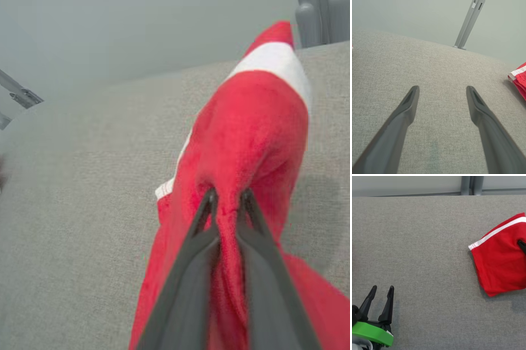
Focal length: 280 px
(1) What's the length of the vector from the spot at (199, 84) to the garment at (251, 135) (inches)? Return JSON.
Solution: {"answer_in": 11.0}
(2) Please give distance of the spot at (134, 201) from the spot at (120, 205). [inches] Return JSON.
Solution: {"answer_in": 0.7}
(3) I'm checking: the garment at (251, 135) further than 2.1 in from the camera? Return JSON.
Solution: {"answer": true}
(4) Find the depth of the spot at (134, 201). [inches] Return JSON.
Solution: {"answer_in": 11.7}
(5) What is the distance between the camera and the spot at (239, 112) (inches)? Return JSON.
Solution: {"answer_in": 4.0}
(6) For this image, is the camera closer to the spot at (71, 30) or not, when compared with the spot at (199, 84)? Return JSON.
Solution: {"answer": false}
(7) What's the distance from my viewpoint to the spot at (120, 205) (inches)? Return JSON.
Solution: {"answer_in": 12.0}
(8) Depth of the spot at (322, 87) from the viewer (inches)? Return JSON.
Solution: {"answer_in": 9.9}
